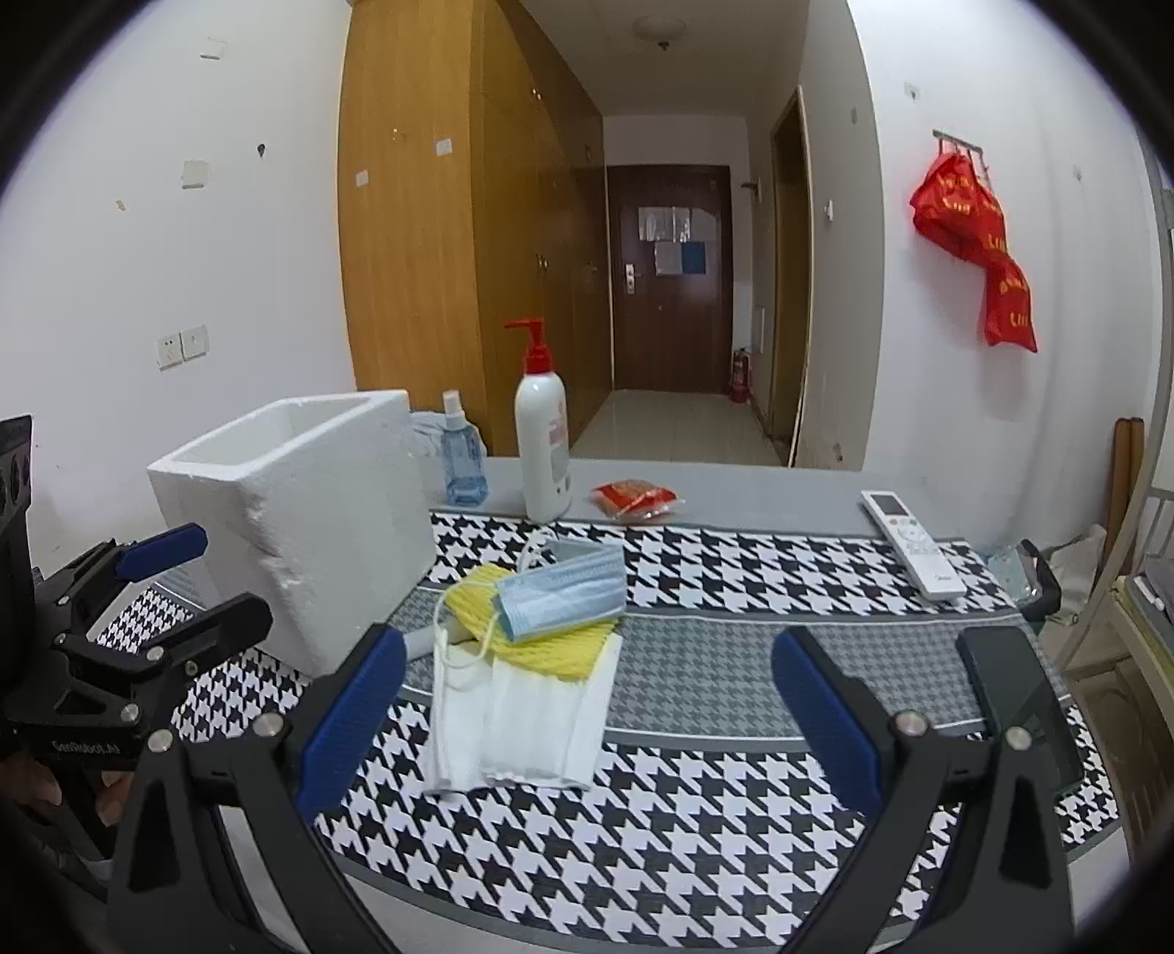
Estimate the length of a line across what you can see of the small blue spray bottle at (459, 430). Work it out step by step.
True span ~ 12.9 cm
Endpoints: (455, 390), (468, 505)
Span in pixels = sqrt((468 - 455)**2 + (505 - 390)**2) = 116 px
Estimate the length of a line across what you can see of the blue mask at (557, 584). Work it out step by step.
True span ~ 9.3 cm
Endpoints: (494, 601), (625, 567)
Span in pixels = sqrt((625 - 494)**2 + (601 - 567)**2) = 135 px
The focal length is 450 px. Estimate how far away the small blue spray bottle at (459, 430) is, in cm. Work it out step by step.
Depth = focal length * true span / span in pixels = 450 * 12.9 / 116 = 50.0 cm
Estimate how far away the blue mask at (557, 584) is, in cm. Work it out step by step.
Depth = focal length * true span / span in pixels = 450 * 9.3 / 135 = 31.0 cm
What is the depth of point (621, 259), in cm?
341.8
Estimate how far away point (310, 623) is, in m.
0.243
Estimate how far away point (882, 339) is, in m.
1.038
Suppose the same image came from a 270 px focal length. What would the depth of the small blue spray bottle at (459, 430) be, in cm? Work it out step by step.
Depth = focal length * true span / span in pixels = 270 * 12.9 / 116 = 30.0 cm
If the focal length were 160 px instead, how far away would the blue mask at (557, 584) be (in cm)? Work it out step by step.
Depth = focal length * true span / span in pixels = 160 * 9.3 / 135 = 11.0 cm
